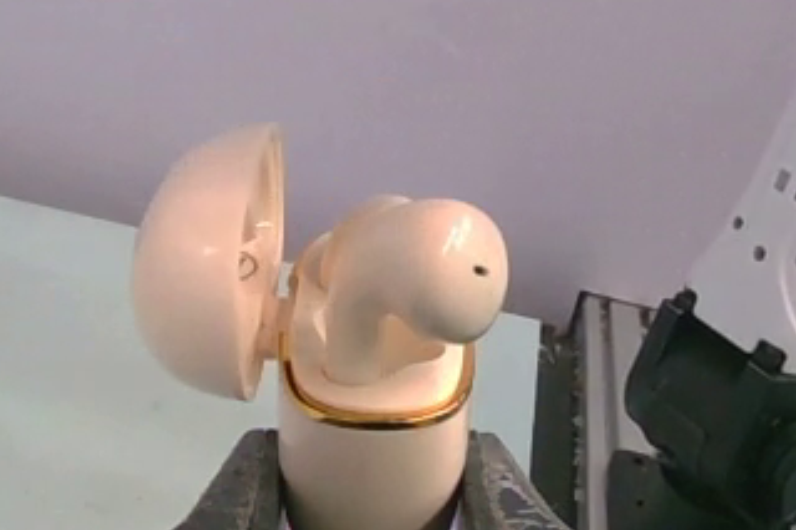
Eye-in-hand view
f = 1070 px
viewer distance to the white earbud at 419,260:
10.5 cm
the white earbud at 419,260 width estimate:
1.8 cm
